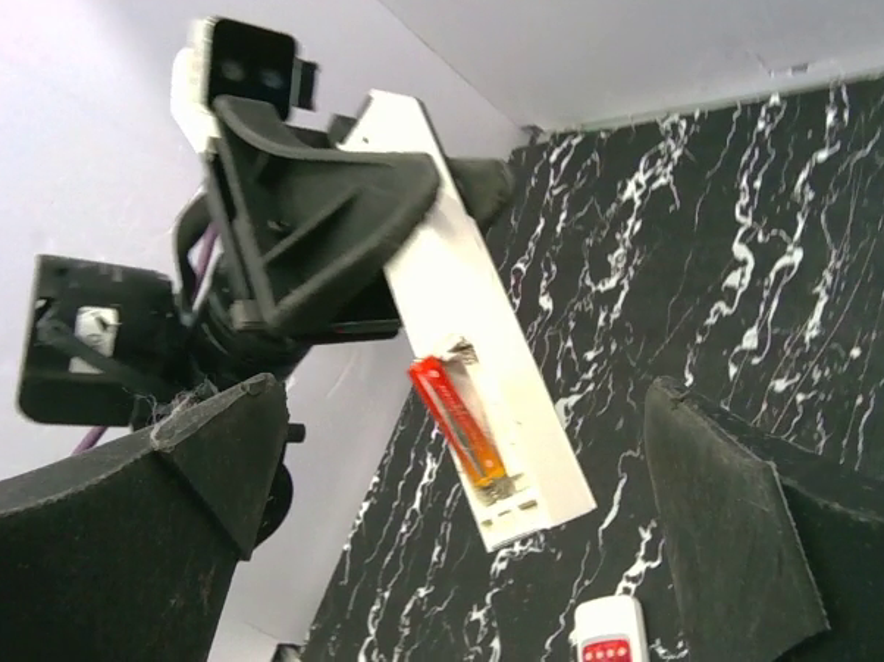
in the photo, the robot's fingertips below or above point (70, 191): below
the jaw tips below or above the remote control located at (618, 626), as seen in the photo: above
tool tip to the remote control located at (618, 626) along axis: 0.041 meters
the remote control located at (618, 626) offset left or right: 0.101 meters to the right
